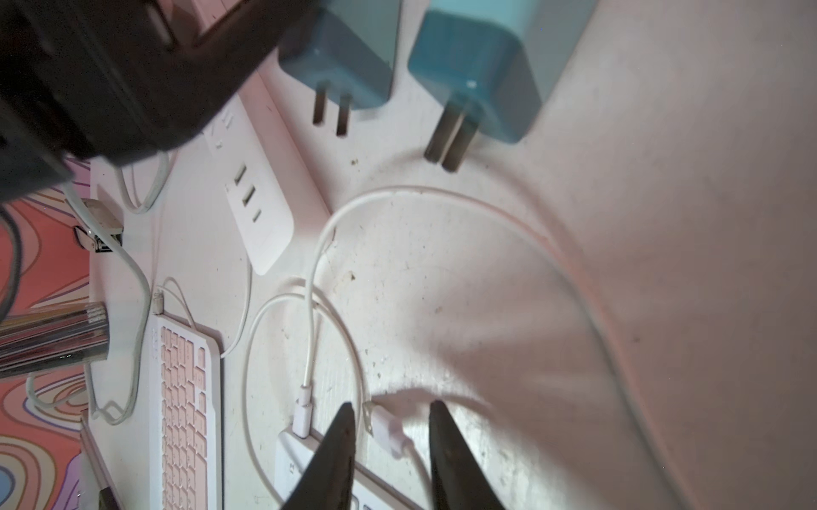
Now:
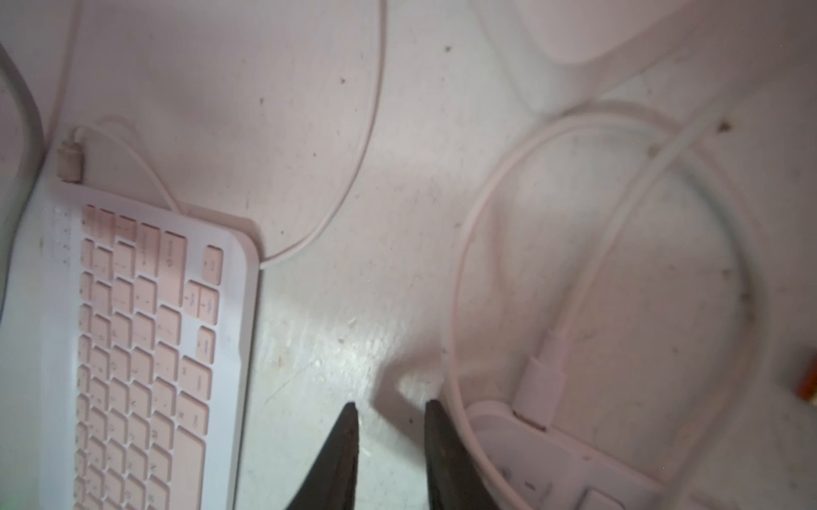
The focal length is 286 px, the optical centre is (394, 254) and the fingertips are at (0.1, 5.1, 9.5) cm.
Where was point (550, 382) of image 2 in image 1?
[302, 414]
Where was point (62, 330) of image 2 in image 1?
[156, 397]
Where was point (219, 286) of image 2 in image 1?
[204, 369]
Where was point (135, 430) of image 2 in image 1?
[182, 457]
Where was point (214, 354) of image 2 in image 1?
[206, 407]
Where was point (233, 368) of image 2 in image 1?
[212, 415]
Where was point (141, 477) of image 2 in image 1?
[186, 487]
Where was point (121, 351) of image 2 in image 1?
[176, 408]
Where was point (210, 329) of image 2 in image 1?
[203, 393]
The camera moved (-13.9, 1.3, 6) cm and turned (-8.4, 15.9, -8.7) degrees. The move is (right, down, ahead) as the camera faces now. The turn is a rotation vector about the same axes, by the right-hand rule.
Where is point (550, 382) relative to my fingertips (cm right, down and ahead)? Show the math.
Same point in image 1: (302, 414)
Lens distortion: small
Without the rotation = (302, 414) rotated by (8.4, -15.9, 8.7) degrees = (190, 359)
Disparity in x = 190 − 550 = -360 px
Pixels from centre = 190 − 394 = -204 px
Depth = (focal length × move right − pixels from centre × move ahead) ÷ disparity = (286 × (-13.9) − (-204) × 6) ÷ (-360) = (-3975.4 − (-1224)) ÷ (-360) = -2751.4 ÷ (-360) = 7.6 cm
Right of the camera ≈ 4.2 cm
Down from the camera ≈ 3.2 cm
From the fingertips = (right, down, depth) − fingertips = (4.2, 3.2, 7.6) − (0.1, 5.1, 9.5) = (4.1, -1.9, -1.9) cm
If I closed now, would that point be between the fingertips? no
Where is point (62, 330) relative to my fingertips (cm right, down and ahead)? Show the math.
Same point in image 1: (156, 397)
Lens distortion: small
Without the rotation = (156, 397) rotated by (8.4, -15.9, 8.7) degrees = (-24, 334)
Disparity in x = -24 − 62 = -86 px
Pixels from centre = -24 − 394 = -418 px
Depth = (focal length × move right − pixels from centre × move ahead) ÷ disparity = (286 × (-13.9) − (-418) × 6) ÷ (-86) = (-3975.4 − (-2508)) ÷ (-86) = -1467.4 ÷ (-86) = 17.1 cm
Right of the camera ≈ -19.9 cm
Down from the camera ≈ 4.2 cm
From the fingertips = (right, down, depth) − fingertips = (-19.9, 4.2, 17.1) − (0.1, 5.1, 9.5) = (-20.0, -0.9, 7.6) cm
If I closed now, would that point be between the fingertips? no
